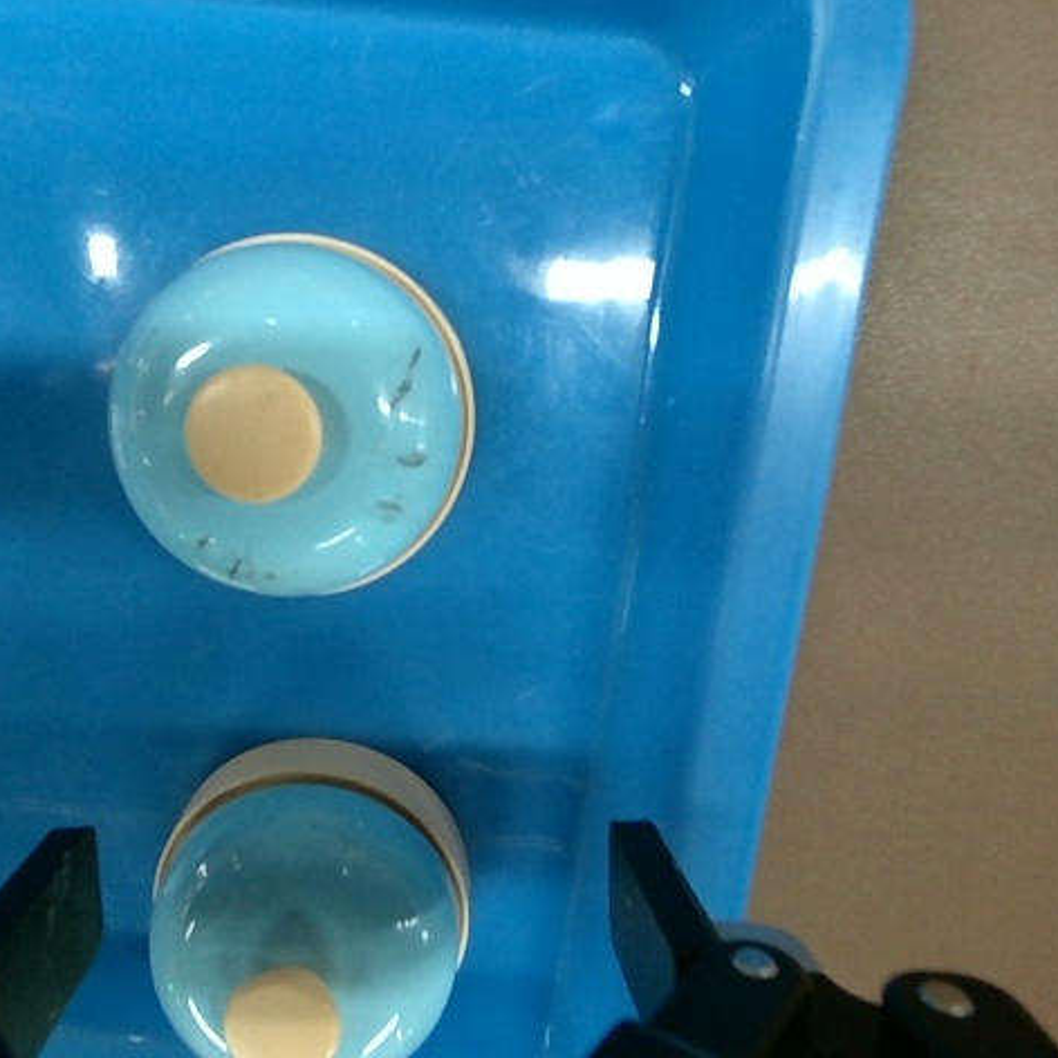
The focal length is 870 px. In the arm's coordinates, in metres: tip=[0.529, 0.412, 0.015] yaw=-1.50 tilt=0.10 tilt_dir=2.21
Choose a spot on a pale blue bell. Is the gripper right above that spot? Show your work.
Pale blue bell: pixel (312, 893)
Going straight down, the gripper lands at: (353, 839)
Gap right in the picture ≈ -0.005 m
Gap up in the picture ≈ -0.003 m
Picture right, in the arm's axes = (cos(yaw), sin(yaw)) = (cos(-1.50), sin(-1.50)) = (0.071, -0.997)
Picture up, in the arm's axes = (-sin(yaw), cos(yaw)) = (0.997, 0.071)
Move = gap right × picture right + gap up × picture up = -0.005 × (0.071, -0.997) + (-0.003) × (0.997, 0.071) = (-0.003, 0.005) m
Target = tip + move = (0.529, 0.412) + (-0.003, 0.005) = (0.526, 0.417) m
Length of the move = √((-0.003)² + 0.005²) = 0.006 m
Lined up (within 0.02 m)? 0.006 < 0.02, so yes
